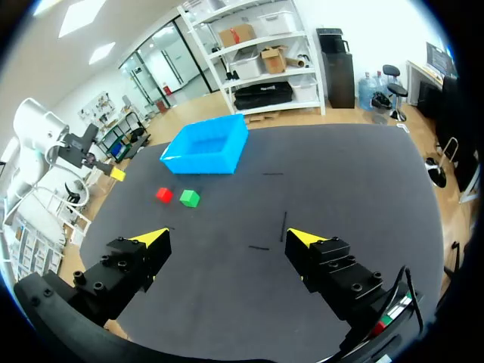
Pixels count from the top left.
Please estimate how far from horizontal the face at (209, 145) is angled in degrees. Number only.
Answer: 2
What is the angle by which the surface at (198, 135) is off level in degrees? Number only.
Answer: 83
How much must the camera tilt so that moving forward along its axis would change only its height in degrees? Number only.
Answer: 43
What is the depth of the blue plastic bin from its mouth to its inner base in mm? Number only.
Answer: 70
